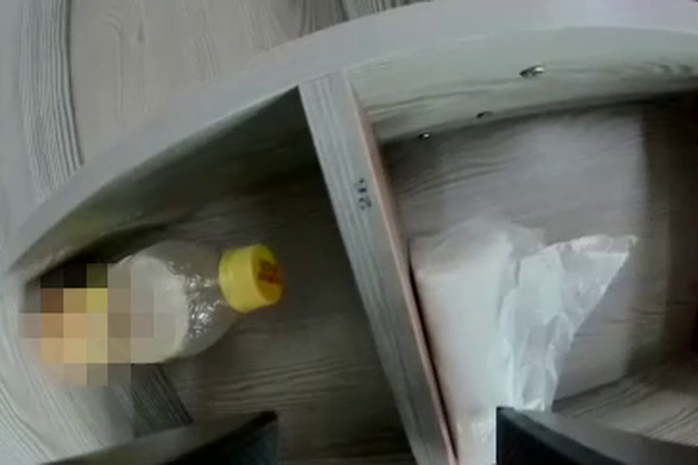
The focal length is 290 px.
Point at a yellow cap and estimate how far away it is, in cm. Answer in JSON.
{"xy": [250, 277], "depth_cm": 11.8}
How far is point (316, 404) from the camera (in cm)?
24.8
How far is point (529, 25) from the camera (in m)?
0.051
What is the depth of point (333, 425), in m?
0.253
